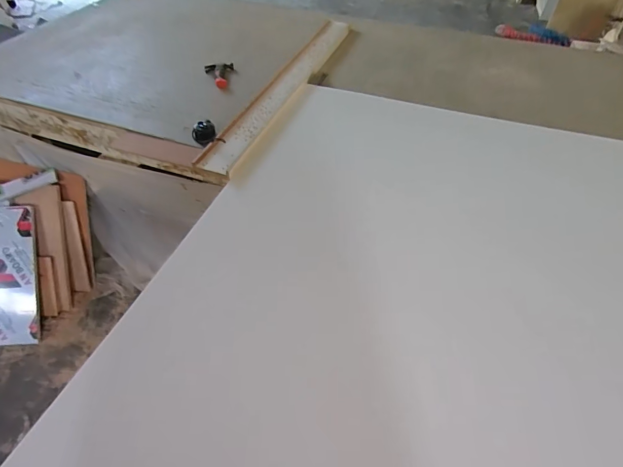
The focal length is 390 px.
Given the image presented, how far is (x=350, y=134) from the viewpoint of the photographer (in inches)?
42.77

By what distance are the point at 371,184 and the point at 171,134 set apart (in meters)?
0.592

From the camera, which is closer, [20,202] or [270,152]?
[270,152]

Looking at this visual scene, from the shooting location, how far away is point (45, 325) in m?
1.499

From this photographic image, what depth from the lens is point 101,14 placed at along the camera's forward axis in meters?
1.708

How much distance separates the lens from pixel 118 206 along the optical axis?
1485 millimetres

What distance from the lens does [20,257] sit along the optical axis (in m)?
1.443

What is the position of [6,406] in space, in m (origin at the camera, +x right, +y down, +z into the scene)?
(-1.067, 0.608, 1.351)

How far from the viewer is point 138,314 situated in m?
0.748

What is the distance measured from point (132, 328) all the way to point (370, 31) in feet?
4.950

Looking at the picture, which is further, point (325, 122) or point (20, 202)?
point (20, 202)

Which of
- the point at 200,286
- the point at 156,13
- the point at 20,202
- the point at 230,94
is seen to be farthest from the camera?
the point at 156,13

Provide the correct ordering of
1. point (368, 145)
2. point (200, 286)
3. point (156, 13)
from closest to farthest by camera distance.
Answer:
point (200, 286) < point (368, 145) < point (156, 13)

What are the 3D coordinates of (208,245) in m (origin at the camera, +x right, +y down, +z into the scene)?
(-0.234, 0.028, 0.876)

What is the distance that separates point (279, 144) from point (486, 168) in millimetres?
587

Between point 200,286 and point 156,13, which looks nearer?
point 200,286

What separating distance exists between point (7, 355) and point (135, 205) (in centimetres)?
73.3

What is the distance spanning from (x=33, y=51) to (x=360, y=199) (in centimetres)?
130.0

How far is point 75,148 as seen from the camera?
1.322m

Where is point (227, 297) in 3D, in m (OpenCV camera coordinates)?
(-0.192, 0.145, 0.880)

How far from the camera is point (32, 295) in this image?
1.479m

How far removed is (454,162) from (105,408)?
992 millimetres

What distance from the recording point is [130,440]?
1.945 ft
